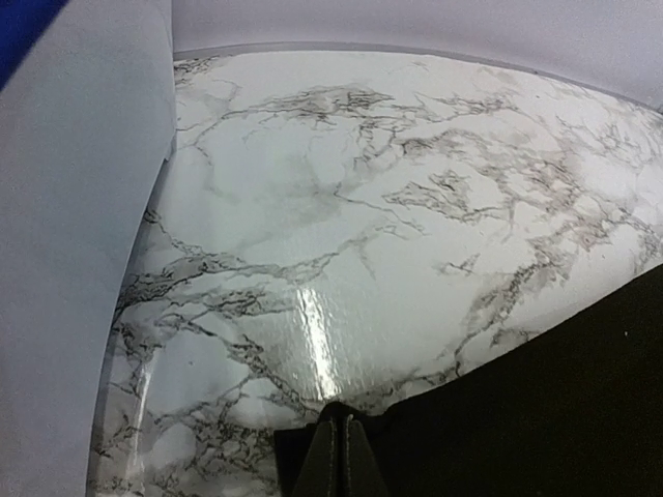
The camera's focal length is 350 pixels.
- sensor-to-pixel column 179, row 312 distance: 17.2 centimeters.
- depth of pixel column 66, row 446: 9.8 centimeters.
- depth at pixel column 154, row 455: 14.2 centimeters.
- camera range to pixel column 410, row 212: 22.3 centimeters.
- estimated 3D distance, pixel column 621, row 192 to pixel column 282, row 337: 37.7 centimeters.
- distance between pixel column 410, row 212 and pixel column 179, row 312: 15.3 centimeters.
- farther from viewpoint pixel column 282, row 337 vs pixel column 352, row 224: Pixel column 352, row 224.
